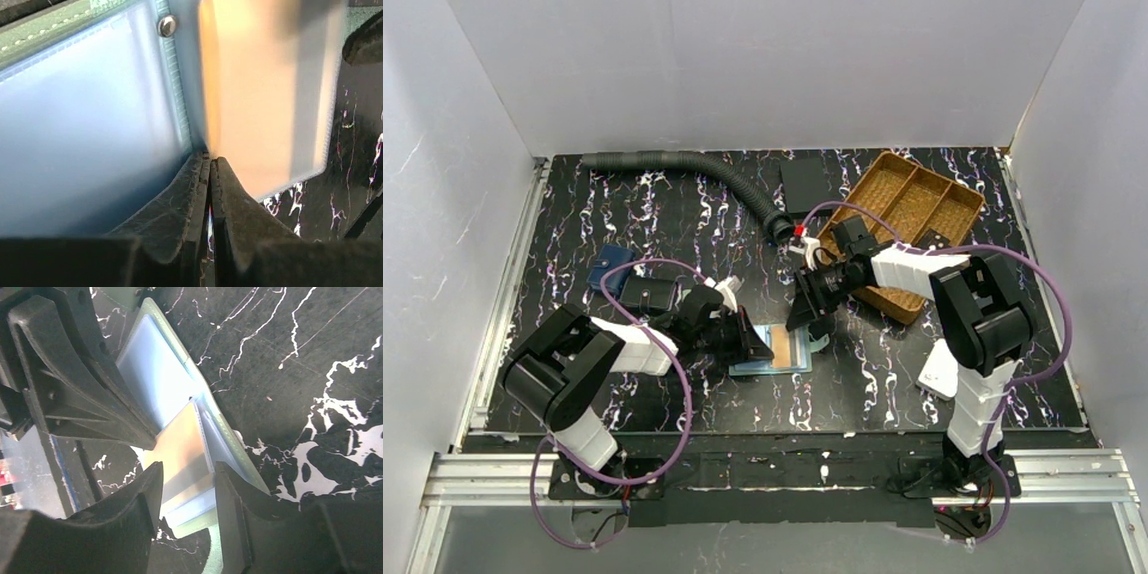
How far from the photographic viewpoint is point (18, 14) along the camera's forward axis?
3.67 inches

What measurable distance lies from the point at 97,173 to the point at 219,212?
0.038 m

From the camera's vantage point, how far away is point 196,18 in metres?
0.115

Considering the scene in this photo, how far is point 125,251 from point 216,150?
108mm

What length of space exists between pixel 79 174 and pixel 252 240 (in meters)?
0.053

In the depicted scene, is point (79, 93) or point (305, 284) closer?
point (305, 284)

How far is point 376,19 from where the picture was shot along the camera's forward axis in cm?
11.2

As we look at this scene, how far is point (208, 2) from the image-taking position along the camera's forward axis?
0.376 feet

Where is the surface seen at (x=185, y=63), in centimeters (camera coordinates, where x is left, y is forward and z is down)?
(0.2, 12.4, -2.3)

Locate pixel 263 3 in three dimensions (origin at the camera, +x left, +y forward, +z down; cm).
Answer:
(-2.2, 12.7, -4.2)

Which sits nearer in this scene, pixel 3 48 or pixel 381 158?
pixel 3 48

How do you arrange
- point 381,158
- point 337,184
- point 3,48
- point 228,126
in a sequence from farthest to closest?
point 381,158 > point 337,184 > point 228,126 > point 3,48

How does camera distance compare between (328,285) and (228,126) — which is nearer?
(328,285)

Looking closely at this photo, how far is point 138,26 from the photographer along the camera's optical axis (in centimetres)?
11.1

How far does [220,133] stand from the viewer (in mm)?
140

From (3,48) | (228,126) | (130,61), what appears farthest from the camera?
(228,126)

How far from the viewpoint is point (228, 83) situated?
0.132 m

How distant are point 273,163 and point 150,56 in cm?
7.4

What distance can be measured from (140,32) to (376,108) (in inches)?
8.33

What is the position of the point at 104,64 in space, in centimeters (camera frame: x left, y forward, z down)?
(2.1, 10.8, -2.0)

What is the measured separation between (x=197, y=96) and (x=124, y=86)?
24 millimetres

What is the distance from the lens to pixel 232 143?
14.7cm

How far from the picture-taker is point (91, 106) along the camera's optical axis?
0.108m
